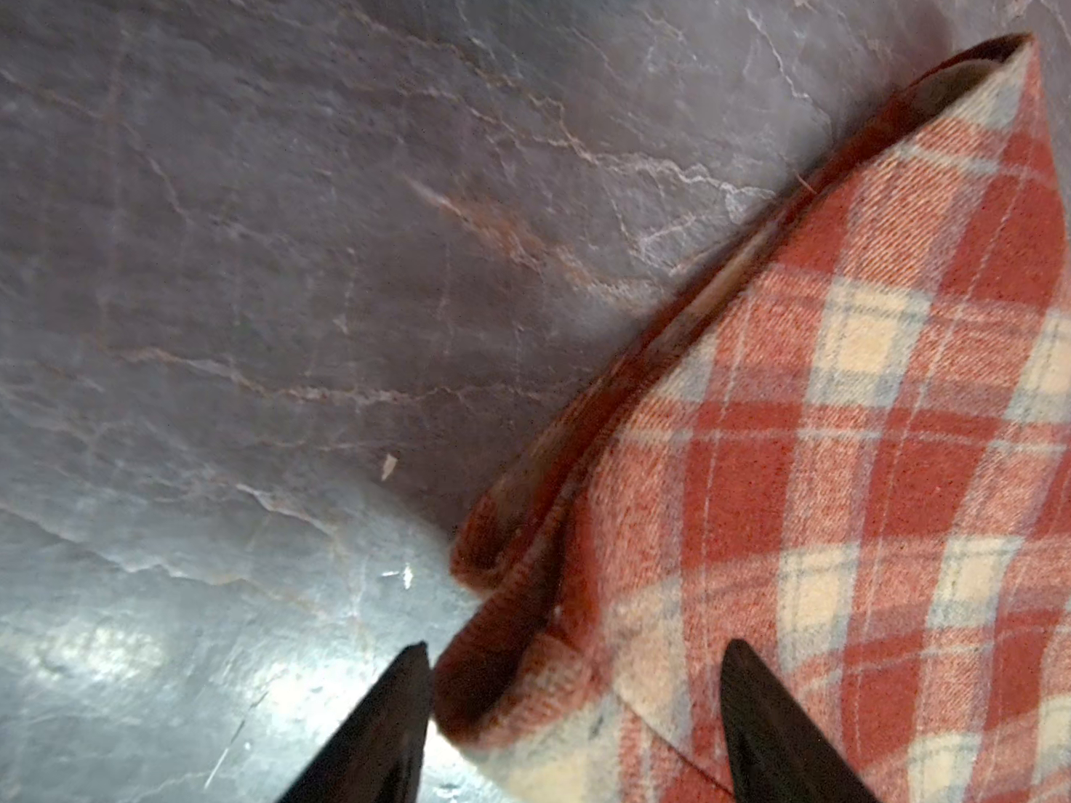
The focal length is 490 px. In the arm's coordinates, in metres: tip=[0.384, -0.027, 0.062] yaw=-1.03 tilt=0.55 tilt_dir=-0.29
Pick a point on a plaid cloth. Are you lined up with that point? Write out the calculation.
Plaid cloth: pixel (820, 479)
Going straight down, the gripper lands at: (516, 594)
Gap right in the image ≈ 0.119 m
Gap up in the image ≈ 0.011 m
Image right, in the arm's axes = (cos(yaw), sin(yaw)) = (cos(-1.03), sin(-1.03)) = (0.515, -0.857)
Image up, in the arm's axes = (-sin(yaw), cos(yaw)) = (0.857, 0.515)
Move = gap right × image right + gap up × image up = 0.119 × (0.515, -0.857) + 0.011 × (0.857, 0.515) = (0.071, -0.096) m
Target = tip + move = (0.384, -0.027) + (0.071, -0.096) = (0.455, -0.123) m
Length of the move = √(0.071² + (-0.096)²) = 0.119 m
Lined up (within 0.02 m)? 0.119 ≥ 0.02, so no
